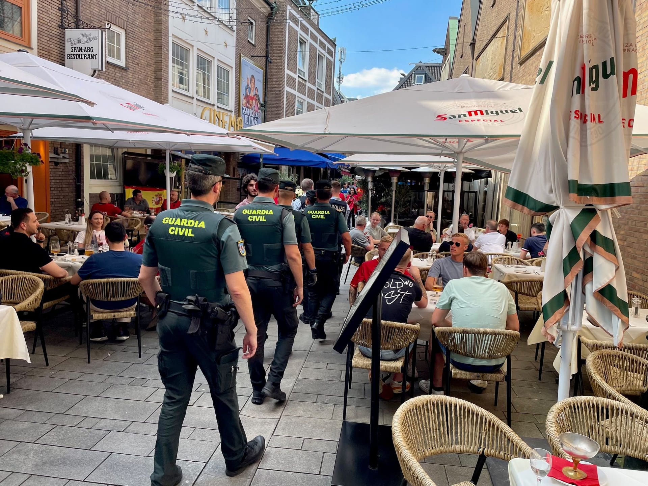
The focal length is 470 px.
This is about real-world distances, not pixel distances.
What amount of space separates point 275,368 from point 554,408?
232cm

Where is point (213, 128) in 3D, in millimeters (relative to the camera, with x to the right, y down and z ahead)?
(-1807, -1879, 7723)

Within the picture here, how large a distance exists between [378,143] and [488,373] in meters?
4.11

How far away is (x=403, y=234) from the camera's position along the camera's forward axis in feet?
7.36

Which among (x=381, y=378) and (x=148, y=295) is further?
(x=381, y=378)

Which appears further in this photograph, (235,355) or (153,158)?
(153,158)

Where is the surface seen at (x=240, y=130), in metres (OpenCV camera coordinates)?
(-0.90, -1.22, 5.12)

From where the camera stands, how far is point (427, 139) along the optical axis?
19.6ft

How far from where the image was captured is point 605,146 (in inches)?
98.1

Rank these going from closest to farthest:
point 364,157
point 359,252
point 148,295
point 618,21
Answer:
point 618,21 → point 148,295 → point 359,252 → point 364,157

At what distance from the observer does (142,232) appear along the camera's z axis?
32.7ft

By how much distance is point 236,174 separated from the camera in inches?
904

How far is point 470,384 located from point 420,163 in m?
6.81

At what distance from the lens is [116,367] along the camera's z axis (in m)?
4.75

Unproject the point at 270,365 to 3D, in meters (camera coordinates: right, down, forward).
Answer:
(-0.55, 1.24, 4.80)

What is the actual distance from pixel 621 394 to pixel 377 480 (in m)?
1.92

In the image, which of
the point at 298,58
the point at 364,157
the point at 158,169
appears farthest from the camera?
the point at 298,58

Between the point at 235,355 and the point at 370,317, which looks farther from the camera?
the point at 370,317

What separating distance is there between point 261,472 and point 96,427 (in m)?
1.40

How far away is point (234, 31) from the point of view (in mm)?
20469

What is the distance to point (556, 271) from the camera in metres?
2.64

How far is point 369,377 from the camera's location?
4430mm

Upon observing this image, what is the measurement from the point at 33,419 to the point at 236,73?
2000 cm
